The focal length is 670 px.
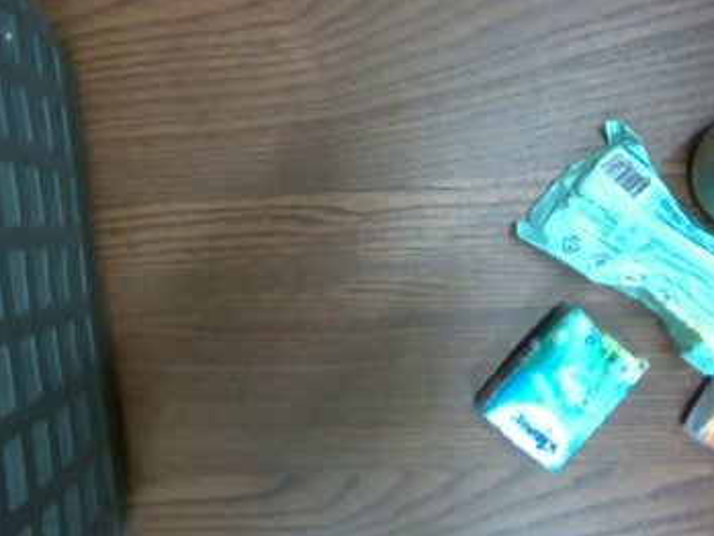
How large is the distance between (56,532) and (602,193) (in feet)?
0.987

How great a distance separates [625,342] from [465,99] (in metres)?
0.159

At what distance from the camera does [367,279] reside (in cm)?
37.8

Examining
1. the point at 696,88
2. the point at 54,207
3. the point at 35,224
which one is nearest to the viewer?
the point at 35,224

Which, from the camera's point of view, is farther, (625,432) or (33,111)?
(625,432)

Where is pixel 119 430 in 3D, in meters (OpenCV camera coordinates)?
(-0.142, 0.097, 0.390)

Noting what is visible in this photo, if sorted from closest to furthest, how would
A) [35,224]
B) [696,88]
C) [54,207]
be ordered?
[35,224] → [54,207] → [696,88]

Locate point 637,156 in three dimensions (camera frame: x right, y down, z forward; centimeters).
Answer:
(14.1, -5.6, 34.1)

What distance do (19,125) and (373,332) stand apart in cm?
20.9

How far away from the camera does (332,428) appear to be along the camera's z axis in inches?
15.16

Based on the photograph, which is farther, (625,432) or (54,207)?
(625,432)

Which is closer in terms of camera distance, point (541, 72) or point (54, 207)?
point (54, 207)

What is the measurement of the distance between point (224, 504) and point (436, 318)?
0.553 ft

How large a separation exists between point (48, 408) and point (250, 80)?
0.205 m

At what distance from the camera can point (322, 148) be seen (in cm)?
37.4

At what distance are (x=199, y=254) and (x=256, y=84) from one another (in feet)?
0.336

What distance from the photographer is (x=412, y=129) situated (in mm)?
370

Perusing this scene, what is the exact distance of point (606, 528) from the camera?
0.378 m

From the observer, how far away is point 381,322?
37.9 centimetres

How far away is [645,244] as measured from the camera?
33.5 centimetres

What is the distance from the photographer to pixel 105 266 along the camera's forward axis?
0.388 m

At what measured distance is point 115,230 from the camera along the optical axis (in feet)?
1.266

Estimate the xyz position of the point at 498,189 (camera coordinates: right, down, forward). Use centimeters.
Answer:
(7.7, -4.3, 36.9)
